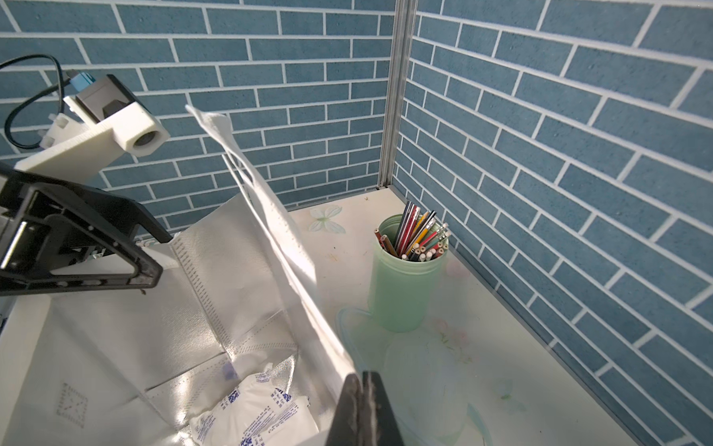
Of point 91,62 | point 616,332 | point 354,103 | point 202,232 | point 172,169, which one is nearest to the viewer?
point 202,232

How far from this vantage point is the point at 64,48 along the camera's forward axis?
42.6 cm

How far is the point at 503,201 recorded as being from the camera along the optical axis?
1.621 ft

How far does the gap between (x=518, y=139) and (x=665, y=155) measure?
17.6 cm

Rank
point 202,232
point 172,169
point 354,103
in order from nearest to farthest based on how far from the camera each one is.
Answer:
point 202,232 < point 172,169 < point 354,103

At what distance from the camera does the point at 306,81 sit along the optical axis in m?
0.607

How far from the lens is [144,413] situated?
0.921 feet

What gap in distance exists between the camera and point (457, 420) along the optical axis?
0.360 m

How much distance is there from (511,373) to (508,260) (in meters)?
0.186

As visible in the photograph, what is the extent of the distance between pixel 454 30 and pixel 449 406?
0.600 meters

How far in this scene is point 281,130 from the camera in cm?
64.4

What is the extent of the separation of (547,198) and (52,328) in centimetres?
57.8

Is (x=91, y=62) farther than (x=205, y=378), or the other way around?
(x=91, y=62)

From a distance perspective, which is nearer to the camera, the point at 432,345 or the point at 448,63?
the point at 432,345

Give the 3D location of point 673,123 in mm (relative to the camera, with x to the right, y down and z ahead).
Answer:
(335, -98, 286)

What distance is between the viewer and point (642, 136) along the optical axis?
31.0 cm

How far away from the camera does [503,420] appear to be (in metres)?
0.364

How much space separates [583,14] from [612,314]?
0.369 meters

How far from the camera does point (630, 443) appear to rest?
1.149 feet

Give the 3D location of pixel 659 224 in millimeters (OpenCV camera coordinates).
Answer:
(357, 2, 316)

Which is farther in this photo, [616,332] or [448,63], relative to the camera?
[448,63]

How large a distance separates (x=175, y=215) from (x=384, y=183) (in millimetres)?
568

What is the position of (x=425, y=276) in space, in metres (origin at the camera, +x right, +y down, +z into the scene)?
(0.096, 0.070, 0.372)
